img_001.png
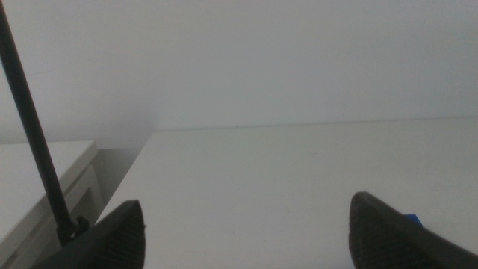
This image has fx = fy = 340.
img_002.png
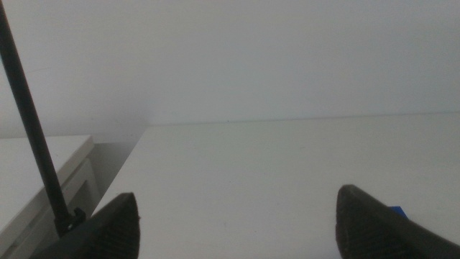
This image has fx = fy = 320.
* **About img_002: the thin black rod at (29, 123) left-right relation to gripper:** left
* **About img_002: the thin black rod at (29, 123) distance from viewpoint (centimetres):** 42.0
